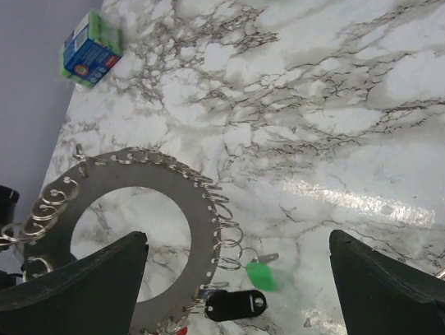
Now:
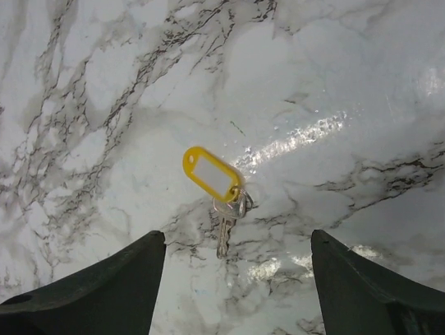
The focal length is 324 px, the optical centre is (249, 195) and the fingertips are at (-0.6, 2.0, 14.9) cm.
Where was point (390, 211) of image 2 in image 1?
out of view
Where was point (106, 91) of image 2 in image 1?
[410, 87]
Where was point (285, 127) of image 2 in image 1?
out of view
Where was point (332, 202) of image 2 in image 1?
out of view
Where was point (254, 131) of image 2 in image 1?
out of view
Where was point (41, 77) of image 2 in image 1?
[343, 39]
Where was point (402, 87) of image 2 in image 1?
out of view
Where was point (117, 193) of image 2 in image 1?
[351, 168]
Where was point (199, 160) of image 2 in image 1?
out of view
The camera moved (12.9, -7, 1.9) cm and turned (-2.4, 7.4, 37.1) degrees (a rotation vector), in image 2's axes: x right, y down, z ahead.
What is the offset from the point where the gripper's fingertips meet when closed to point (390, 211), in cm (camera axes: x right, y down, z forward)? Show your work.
In image 1: out of view, so can't triangulate
Depth by eye ≈ 16.3 cm
Right of the camera = (x - centre x) * depth / focal length = (390 - 249) * 16.3 / 324 = 7.1 cm
Down from the camera = (y - centre y) * depth / focal length = (211 - 195) * 16.3 / 324 = 0.8 cm
Offset = (right, down, depth) - fingertips = (7.1, 0.8, 16.3) - (-0.6, 2.0, 14.9) = (7.7, -1.2, 1.4) cm
Is that point where the fingertips would close? no
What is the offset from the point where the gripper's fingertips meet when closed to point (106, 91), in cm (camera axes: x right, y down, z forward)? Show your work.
In image 1: (410, 87)
Lens distortion: small
Corrected for the turn = (410, 87) rotated by (2.4, -7.4, -37.1) degrees = (268, 15)
Disparity in x = 268 - 106 = 162 px
Pixels from centre = 268 - 249 = 19 px
Depth = (focal length * move right - pixels from centre * move ahead) / disparity = (324 * 12.9 - 19 * 1.9) / 162 = (4179.6 - 36.1) / 162 = 4143.5 / 162 = 25.6 cm
Right of the camera = (x - centre x) * depth / focal length = (106 - 249) * 25.6 / 324 = -11.3 cm
Down from the camera = (y - centre y) * depth / focal length = (91 - 195) * 25.6 / 324 = -8.2 cm
Offset = (right, down, depth) - fingertips = (-11.3, -8.2, 25.6) - (-0.6, 2.0, 14.9) = (-10.7, -10.2, 10.7) cm
Is that point where the fingertips would close? no
